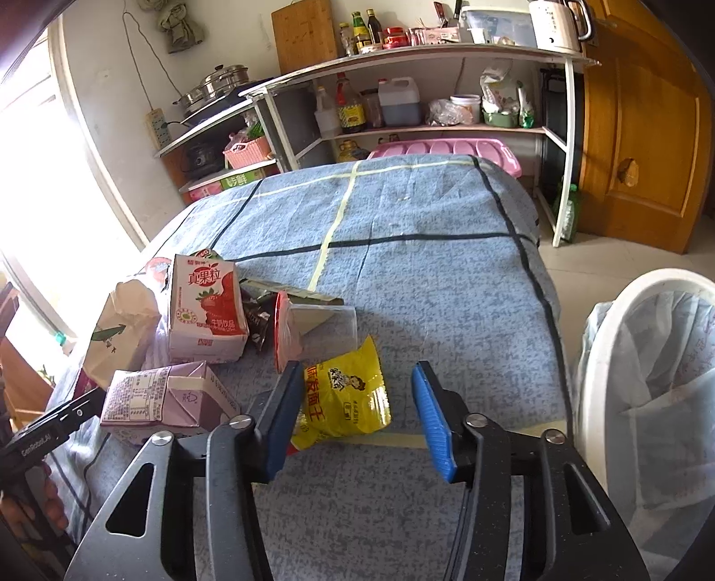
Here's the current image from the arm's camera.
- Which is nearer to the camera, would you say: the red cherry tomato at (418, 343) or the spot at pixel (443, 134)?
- No red cherry tomato in view.
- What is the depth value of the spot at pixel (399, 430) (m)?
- Approx. 0.120 m.
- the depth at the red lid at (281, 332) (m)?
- Approx. 0.129 m.
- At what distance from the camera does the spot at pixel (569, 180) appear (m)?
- Approx. 0.642 m.
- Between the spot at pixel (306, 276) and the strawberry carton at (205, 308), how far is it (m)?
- Approx. 0.086 m.
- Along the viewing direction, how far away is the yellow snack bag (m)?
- Approx. 0.106 m.
